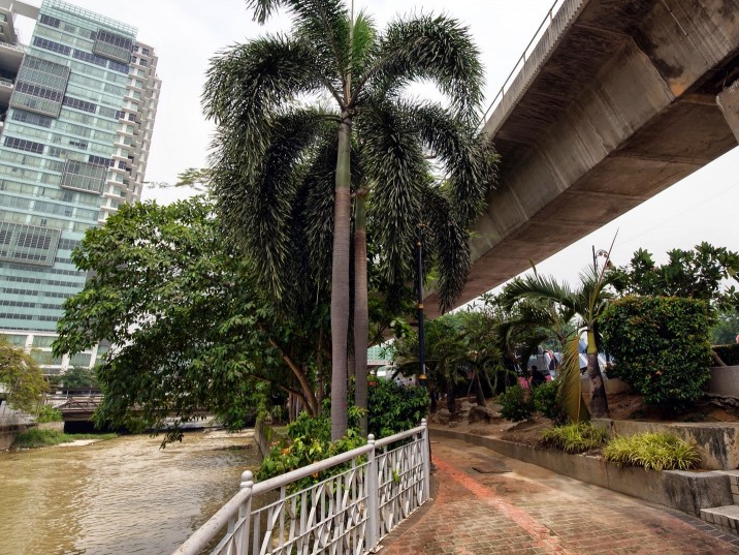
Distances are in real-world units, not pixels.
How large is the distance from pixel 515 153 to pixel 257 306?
7.25 m

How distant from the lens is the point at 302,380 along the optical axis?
13.5 m

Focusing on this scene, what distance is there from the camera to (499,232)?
44.0ft

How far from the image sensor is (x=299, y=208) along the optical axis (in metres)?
10.0

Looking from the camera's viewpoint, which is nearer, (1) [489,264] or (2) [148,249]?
(2) [148,249]

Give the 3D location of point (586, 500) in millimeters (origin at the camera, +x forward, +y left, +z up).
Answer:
(6556, -2964, -3011)

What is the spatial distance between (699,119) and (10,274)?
323 ft

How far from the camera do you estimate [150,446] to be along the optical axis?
3763 centimetres

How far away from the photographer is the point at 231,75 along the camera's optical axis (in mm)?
8374

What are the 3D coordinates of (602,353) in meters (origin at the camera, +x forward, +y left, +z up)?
(9.36, -4.62, -1.50)

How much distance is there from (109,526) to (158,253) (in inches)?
288

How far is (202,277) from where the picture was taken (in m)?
12.7

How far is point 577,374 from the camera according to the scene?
29.3ft

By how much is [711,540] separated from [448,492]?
3609mm

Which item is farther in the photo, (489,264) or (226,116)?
(489,264)

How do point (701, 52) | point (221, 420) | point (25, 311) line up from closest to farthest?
1. point (701, 52)
2. point (221, 420)
3. point (25, 311)

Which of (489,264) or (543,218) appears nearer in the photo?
(543,218)

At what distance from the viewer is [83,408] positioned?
1949 inches

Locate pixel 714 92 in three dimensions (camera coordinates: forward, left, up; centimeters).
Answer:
(723, -559, 299)

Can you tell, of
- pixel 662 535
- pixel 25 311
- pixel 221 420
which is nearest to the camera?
pixel 662 535

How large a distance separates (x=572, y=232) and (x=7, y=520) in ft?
59.9

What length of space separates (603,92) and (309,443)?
7.92 meters

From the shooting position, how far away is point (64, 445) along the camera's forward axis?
41328 millimetres
